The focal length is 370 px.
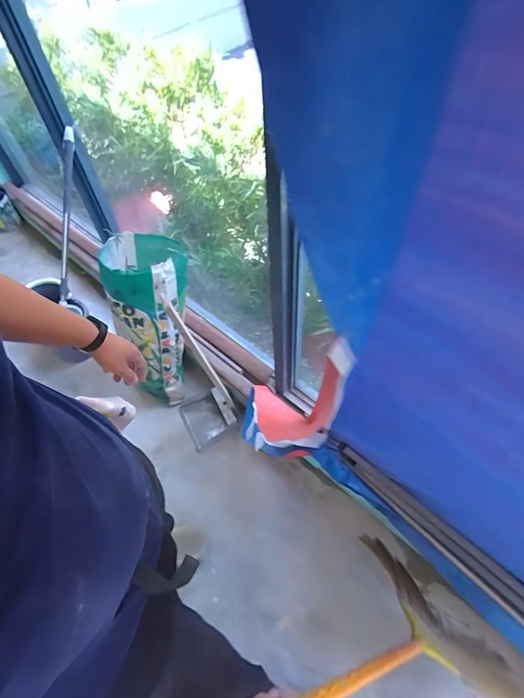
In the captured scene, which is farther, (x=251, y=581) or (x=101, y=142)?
(x=101, y=142)

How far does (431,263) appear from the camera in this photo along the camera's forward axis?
1.911 feet

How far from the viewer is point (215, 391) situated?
4.927ft

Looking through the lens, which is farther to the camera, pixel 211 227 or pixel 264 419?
pixel 211 227

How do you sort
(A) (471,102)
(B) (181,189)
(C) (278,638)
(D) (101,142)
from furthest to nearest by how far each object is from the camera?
(D) (101,142) → (B) (181,189) → (C) (278,638) → (A) (471,102)

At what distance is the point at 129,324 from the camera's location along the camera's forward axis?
4.210 feet

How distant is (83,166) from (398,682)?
2083 millimetres

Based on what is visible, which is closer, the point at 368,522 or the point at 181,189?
the point at 368,522

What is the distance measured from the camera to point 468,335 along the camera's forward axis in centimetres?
63.5

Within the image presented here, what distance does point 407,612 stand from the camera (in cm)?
87.3

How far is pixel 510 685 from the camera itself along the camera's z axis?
0.832 metres

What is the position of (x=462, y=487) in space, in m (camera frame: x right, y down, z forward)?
(0.506, 0.351, 0.924)

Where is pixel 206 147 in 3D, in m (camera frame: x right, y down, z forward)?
(-0.280, -1.015, 1.839)

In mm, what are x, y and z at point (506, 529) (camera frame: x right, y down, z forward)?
(604, 445, 902)

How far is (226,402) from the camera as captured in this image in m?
1.444

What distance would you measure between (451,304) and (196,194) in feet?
5.332

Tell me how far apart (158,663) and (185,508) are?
0.933 m

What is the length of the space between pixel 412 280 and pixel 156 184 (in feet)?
6.024

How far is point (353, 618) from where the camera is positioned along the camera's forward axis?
42.39 inches

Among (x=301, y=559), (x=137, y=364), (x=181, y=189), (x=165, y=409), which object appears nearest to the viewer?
(x=137, y=364)

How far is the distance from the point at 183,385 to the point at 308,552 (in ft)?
2.657

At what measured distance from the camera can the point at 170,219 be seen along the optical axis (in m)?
2.047

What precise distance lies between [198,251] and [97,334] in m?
1.294
